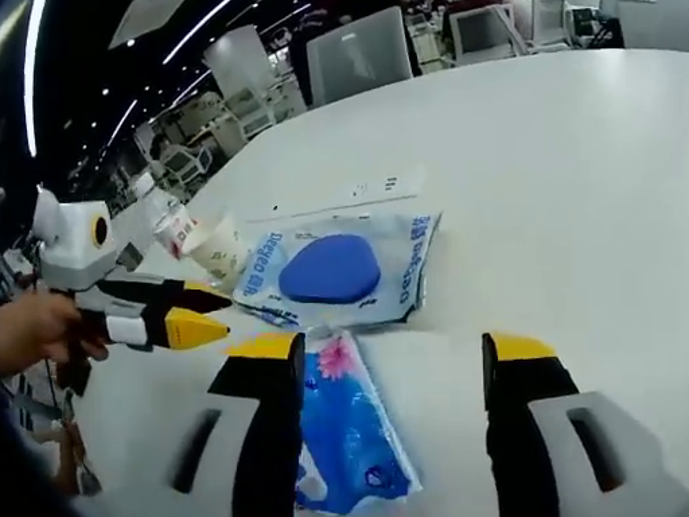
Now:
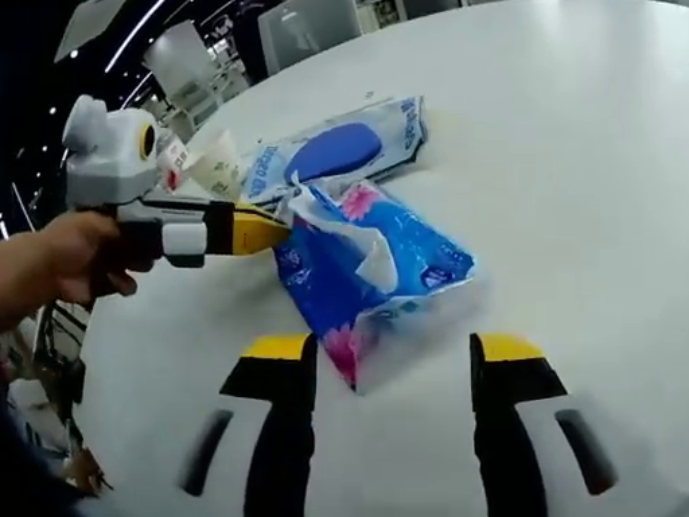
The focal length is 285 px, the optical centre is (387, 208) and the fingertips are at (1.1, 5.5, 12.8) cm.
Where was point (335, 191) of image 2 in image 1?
[317, 331]
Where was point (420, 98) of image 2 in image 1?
[435, 221]
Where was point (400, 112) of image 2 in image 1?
[408, 239]
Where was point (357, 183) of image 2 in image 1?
[339, 334]
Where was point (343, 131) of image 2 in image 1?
[345, 244]
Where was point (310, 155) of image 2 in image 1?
[305, 267]
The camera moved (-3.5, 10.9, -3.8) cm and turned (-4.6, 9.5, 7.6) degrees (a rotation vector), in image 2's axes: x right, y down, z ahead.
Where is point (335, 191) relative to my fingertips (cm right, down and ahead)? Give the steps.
Same point in image 1: (317, 331)
Lens distortion: too large to triangulate
Estimated depth: about 25.6 cm
Right of the camera = (x - centre x) * depth / focal length = (335 - 387) * 25.6 / 285 = -4.7 cm
Down from the camera = (y - centre y) * depth / focal length = (191 - 208) * 25.6 / 285 = -1.5 cm
Offset = (right, down, depth) - fingertips = (-4.7, -1.5, 25.6) - (1.1, 5.5, 12.8) = (-5.8, -7.0, 12.8) cm
Between the fingers? no
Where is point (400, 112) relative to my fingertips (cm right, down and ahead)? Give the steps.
Same point in image 1: (408, 239)
Lens distortion: small
With the camera's turn undone = (408, 239) rotated by (4.6, -9.5, -7.6) degrees = (363, 216)
Disparity in y = 216 - 112 = 104 px
Pixels from centre = 216 - 208 = 8 px
Depth = (focal length * move down - pixels from centre * move ahead) / disparity = (285 * 10.9 - 8 * (-3.8)) / 104 = (3106.5 - (-30.4)) / 104 = 3136.9 / 104 = 30.2 cm
Right of the camera: about 1.4 cm
Down from the camera: about -10.7 cm
Offset = (right, down, depth) - fingertips = (1.4, -10.7, 30.2) - (1.1, 5.5, 12.8) = (0.3, -16.2, 17.4) cm
Between the fingers? no
